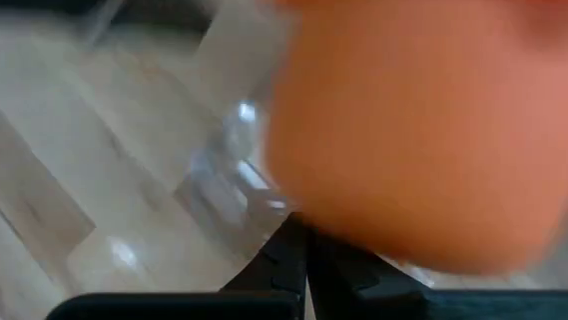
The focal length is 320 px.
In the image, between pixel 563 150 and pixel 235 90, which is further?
pixel 235 90

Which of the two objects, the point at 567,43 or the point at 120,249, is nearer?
the point at 567,43

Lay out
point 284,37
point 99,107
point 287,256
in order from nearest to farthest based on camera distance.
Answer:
1. point 287,256
2. point 284,37
3. point 99,107

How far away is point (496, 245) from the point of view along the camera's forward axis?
74 millimetres

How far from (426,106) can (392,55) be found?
0.015 m

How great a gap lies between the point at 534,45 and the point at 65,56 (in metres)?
0.205

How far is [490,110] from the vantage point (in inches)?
2.95

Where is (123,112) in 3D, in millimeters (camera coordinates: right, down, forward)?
(-83, -24, 165)

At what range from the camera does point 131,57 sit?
165 millimetres

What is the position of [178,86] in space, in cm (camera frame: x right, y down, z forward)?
(-5.2, -3.6, 15.8)

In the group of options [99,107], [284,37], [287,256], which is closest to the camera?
[287,256]

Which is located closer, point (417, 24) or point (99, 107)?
point (417, 24)

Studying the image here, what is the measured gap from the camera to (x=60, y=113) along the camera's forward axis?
0.572 feet

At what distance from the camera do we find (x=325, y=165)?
82 mm

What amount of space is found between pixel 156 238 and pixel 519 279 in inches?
6.21

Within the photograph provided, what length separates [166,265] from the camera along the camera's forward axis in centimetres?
15.8

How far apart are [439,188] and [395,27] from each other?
41 mm

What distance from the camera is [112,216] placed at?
0.543 ft

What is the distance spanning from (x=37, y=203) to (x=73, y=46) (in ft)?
0.293

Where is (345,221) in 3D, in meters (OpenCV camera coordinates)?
(0.015, 0.015, 0.080)

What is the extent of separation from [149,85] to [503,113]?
14.9cm

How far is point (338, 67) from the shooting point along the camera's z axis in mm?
85

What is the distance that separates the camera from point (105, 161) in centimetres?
16.7
